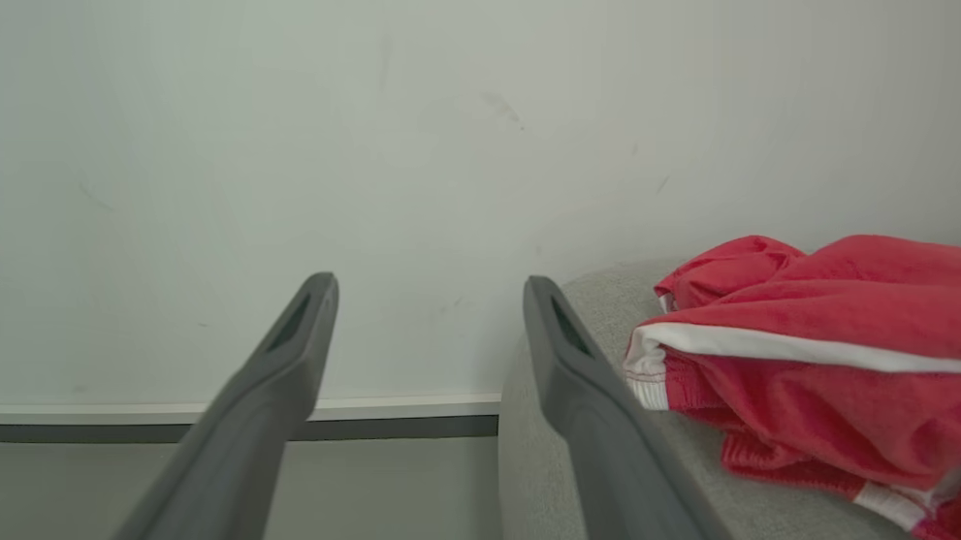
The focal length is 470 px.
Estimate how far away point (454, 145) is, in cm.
45.0
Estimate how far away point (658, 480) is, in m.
0.06
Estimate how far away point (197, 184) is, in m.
0.47
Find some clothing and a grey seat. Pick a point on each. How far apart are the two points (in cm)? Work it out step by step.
Clothing: pixel (862, 353), depth ≈ 14.6 cm
Grey seat: pixel (798, 529), depth ≈ 17.3 cm
Gap in the image plane ≈ 7.2 cm
Depth gap = 17.3 − 14.6 = 2.7 cm
Total distance = √(gap in the image plane² + depth gap²) = √(7.2² + 2.7²) = 7.7 cm
